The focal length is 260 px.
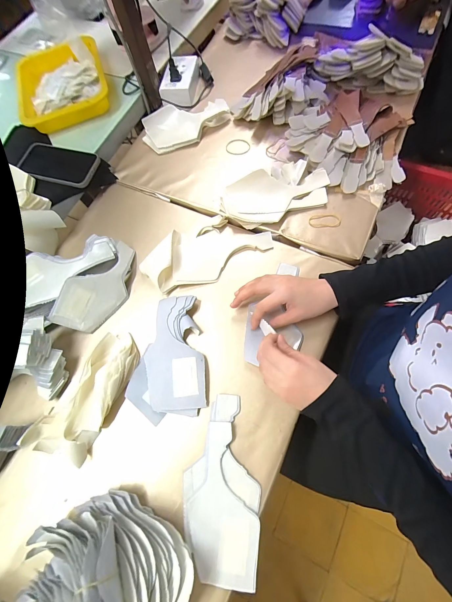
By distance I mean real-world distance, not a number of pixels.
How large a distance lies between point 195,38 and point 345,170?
2.027 feet

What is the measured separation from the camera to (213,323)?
431 mm

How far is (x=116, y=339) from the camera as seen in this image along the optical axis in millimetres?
423

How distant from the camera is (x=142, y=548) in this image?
306 mm

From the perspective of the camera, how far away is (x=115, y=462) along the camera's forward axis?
0.379 metres

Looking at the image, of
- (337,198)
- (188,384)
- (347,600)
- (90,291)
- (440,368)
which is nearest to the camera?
(440,368)

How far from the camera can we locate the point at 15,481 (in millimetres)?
376

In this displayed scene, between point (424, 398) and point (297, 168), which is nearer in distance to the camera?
point (424, 398)

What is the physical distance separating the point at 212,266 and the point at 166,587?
16.50 inches

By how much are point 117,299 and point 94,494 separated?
28.6cm

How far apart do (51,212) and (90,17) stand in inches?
27.85

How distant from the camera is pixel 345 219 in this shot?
1.526ft

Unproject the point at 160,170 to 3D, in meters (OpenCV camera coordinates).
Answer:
(-0.137, -0.273, 0.543)

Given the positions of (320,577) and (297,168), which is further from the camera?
(320,577)

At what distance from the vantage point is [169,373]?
39.5 centimetres

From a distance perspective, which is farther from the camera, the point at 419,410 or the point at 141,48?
the point at 141,48

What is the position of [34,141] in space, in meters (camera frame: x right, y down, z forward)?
(-0.410, -0.343, 0.559)

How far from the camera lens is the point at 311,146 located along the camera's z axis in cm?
48.4

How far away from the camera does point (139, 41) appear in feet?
1.670

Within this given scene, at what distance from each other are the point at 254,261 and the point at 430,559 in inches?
16.34

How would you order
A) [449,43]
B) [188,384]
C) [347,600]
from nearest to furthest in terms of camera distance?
[188,384] < [449,43] < [347,600]

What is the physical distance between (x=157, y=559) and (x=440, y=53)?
3.612ft

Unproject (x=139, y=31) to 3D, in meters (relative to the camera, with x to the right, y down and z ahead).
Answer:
(-0.166, -0.518, 0.500)
